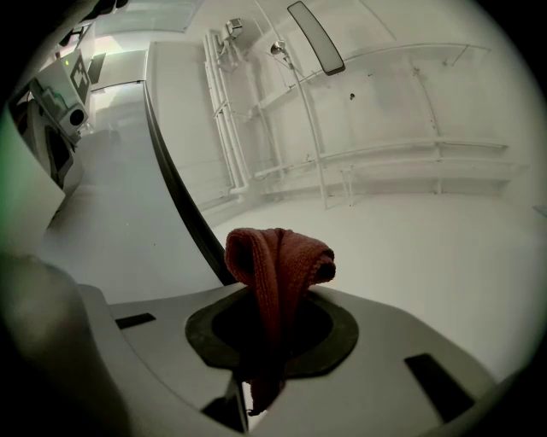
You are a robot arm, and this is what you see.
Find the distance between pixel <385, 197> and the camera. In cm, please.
about 136.7 centimeters

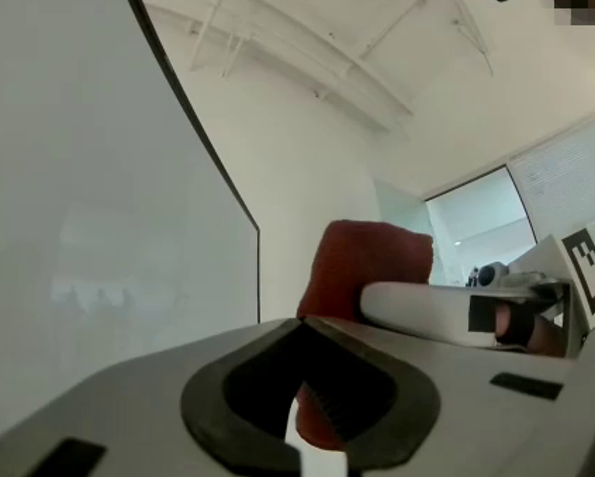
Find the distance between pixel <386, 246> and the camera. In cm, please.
about 13.2 centimeters

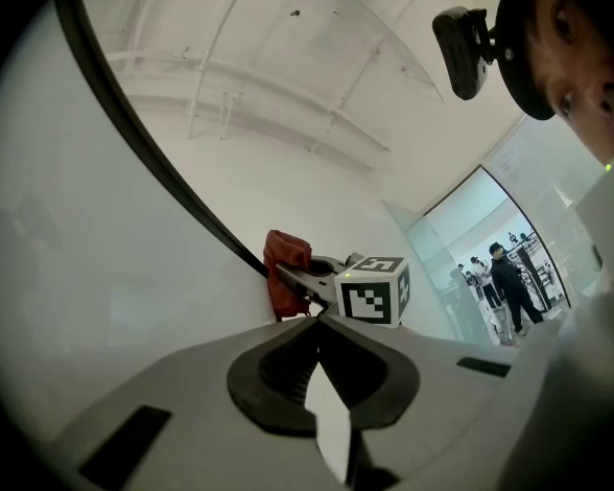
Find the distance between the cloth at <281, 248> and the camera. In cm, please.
about 24.8 centimeters

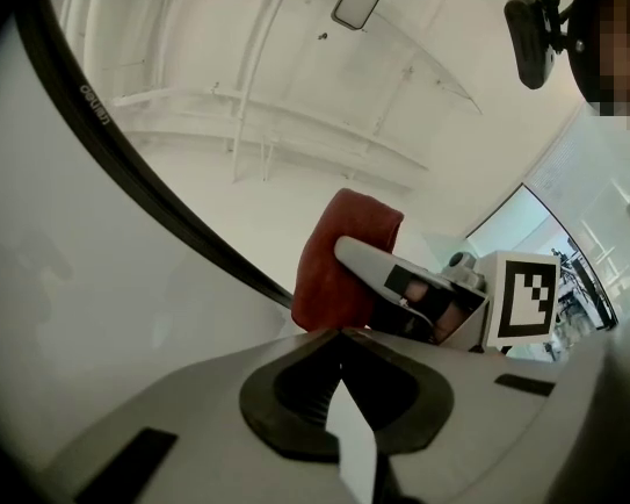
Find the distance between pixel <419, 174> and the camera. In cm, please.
about 207.7 centimeters

